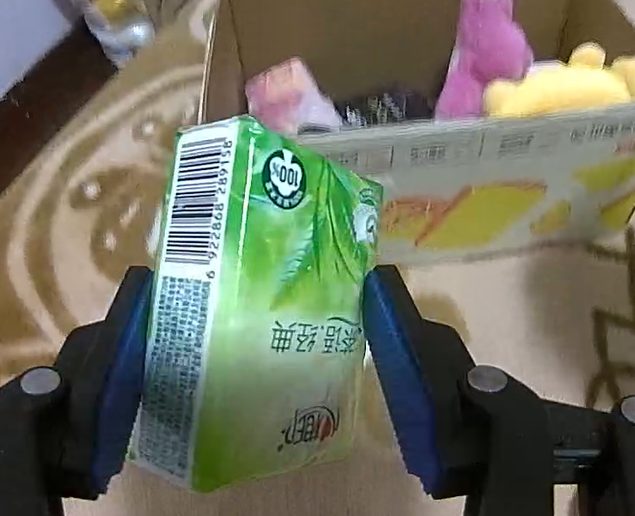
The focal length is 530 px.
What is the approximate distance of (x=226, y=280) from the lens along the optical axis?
0.317 feet

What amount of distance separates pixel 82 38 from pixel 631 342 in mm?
1405

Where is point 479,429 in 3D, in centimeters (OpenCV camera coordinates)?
(2.6, 2.8, 7.8)

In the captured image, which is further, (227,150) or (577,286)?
(577,286)

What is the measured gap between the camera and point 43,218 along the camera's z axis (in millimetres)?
344

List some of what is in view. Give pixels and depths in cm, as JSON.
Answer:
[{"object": "green plastic-wrapped tissue pack", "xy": [262, 305], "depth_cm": 10.3}]

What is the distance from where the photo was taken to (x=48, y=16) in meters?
1.102

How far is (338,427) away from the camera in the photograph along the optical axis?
0.122 meters

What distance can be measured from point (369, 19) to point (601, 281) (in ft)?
0.718

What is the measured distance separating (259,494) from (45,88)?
1244 mm

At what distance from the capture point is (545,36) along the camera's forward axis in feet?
1.086

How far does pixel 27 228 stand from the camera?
34.0 centimetres

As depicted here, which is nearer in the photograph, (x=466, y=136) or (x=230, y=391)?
(x=230, y=391)

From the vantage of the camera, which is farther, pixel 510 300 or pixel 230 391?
pixel 510 300

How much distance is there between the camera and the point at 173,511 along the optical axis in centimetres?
22.0

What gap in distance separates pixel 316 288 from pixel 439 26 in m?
0.274

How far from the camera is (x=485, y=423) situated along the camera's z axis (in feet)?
0.256

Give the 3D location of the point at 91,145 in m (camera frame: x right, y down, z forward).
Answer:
(-0.180, -0.086, 0.390)
